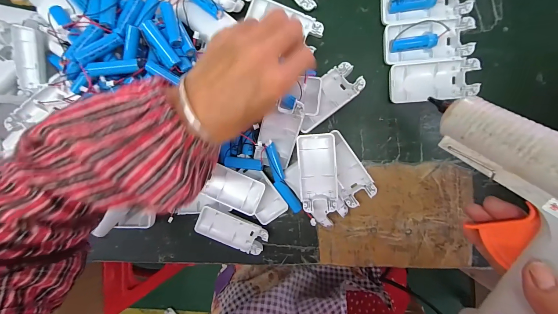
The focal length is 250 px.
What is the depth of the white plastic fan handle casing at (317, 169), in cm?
30.8
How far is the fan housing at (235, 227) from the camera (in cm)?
34.2
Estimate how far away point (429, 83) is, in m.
0.288
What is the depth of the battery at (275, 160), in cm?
31.9
